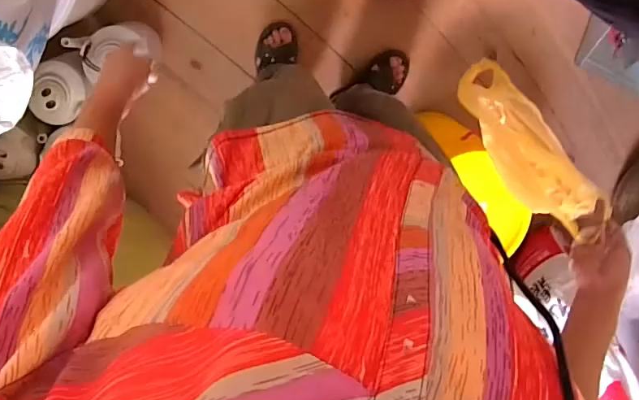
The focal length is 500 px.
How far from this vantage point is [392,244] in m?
0.301

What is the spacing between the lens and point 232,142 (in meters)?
0.483

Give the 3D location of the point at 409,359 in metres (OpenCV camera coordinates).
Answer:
(0.043, 0.069, 0.213)

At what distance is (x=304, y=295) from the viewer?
0.213 metres

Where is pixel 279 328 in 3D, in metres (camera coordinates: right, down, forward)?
(-0.015, 0.051, 0.196)

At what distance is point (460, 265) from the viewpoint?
1.007 feet

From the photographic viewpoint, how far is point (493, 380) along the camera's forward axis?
223 millimetres

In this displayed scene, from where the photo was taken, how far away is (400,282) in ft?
0.865

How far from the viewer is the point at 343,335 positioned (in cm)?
20.6

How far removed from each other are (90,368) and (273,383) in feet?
0.244

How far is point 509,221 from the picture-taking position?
1126 millimetres

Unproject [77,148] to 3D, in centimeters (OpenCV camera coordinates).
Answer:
(-21.5, -4.9, 41.0)

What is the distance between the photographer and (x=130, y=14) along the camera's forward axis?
115.3 cm

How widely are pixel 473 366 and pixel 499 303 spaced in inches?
2.13
